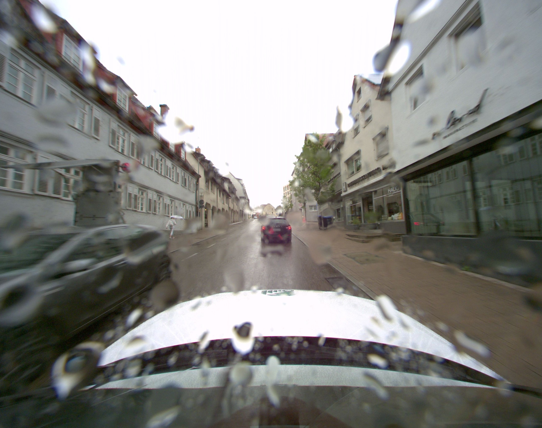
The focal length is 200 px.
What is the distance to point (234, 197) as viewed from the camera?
52.4 meters

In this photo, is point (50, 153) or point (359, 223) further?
point (359, 223)

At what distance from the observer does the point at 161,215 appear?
14.8 metres

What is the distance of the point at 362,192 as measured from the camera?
45.2 feet

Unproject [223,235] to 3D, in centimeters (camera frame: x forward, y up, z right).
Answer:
(1768, -194, -444)

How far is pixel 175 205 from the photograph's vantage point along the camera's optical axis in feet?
56.2

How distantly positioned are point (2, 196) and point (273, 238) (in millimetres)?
9438

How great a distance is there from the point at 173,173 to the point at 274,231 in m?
11.5

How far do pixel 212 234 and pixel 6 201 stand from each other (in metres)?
12.7

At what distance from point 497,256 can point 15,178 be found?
12.8m

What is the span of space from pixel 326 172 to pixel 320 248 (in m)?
10.7

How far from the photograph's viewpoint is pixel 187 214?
1960cm

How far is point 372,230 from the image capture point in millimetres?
12583

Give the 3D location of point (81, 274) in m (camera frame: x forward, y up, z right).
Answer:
(2.56, -0.77, -2.44)

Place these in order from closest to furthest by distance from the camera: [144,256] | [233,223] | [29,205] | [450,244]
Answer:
[144,256] < [450,244] < [29,205] < [233,223]

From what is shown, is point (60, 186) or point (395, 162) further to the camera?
point (60, 186)

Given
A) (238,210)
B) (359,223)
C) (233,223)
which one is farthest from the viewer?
(238,210)

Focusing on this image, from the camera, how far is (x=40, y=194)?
22.3 ft

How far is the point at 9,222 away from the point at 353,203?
1951 centimetres

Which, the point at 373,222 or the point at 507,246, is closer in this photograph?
the point at 507,246

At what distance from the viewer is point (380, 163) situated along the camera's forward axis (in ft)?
40.8

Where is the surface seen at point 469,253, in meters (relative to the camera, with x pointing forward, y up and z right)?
(4.55, -0.91, 4.38)

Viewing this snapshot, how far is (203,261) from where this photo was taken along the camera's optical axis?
7.06 m
